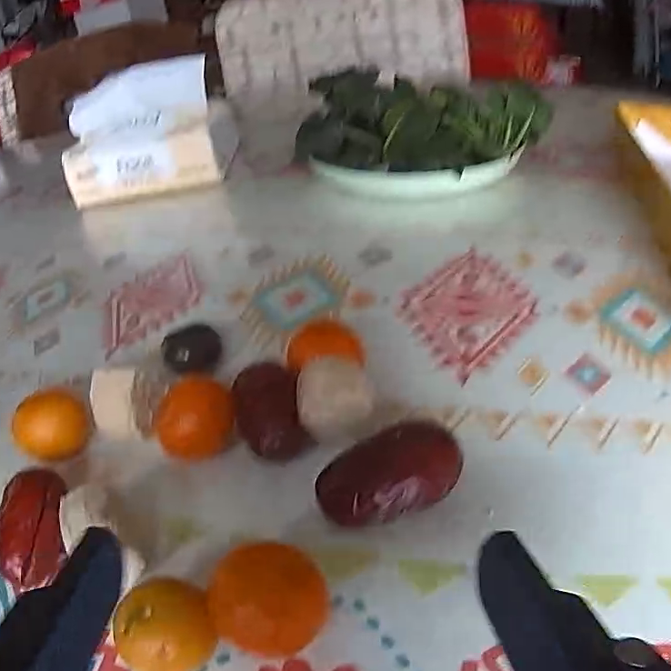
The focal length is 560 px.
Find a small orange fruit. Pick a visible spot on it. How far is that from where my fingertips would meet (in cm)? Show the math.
Where the fingertips would meet: at (302, 539), depth ≈ 12.9 cm
Small orange fruit: at (193, 420), depth ≈ 21.0 cm
Ahead = object depth − fingertip depth = 21.0 − 12.9 = 8.1 cm
Right of the fingertips ≈ -4.1 cm
Down from the fingertips ≈ -2.3 cm
Distance = √(ahead² + right² + down²) = √(8.1² + (-4.1)² + (-2.3)²) = 9.4 cm
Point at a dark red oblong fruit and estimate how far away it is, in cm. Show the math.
Location: (409, 465)
Edges: (320, 508), (458, 443)
Apparent size = √((458 − 320)² + (508 − 443)²) = 153 px
Physical size ≈ 5.1 cm
Distance = focal length × physical size ÷ apparent size = 560 × 5.1 ÷ 153 = 18.7 cm
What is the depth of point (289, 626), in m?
0.148
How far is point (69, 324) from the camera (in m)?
0.328
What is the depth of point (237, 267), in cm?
33.6
